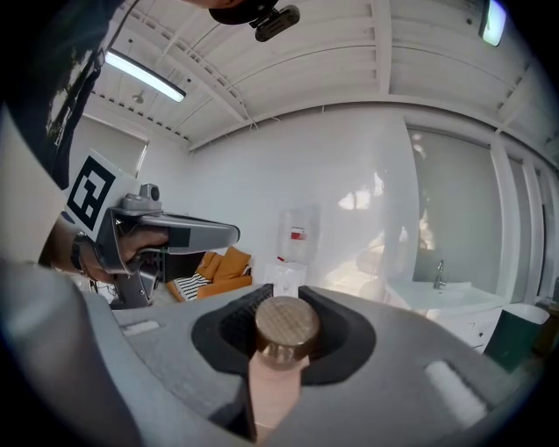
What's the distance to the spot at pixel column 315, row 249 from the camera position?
4.2 ft.
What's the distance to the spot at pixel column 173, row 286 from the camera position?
4.3 ft.
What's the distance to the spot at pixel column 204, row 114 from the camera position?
5.7 ft.
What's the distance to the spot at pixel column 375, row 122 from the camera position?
3.5 ft.
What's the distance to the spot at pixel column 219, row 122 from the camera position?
6.4 ft.
